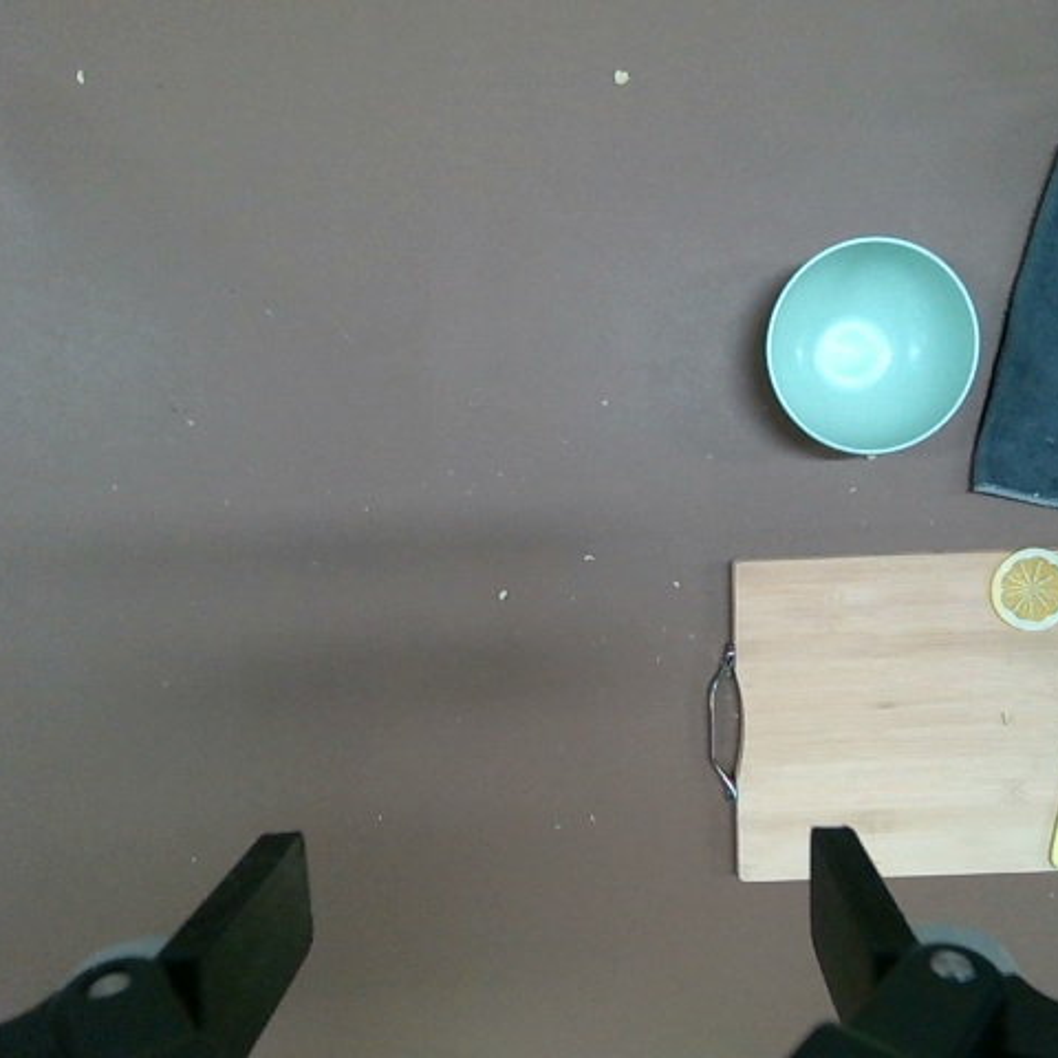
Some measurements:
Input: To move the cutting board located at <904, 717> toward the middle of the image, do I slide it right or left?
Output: left
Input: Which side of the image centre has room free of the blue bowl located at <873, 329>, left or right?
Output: left
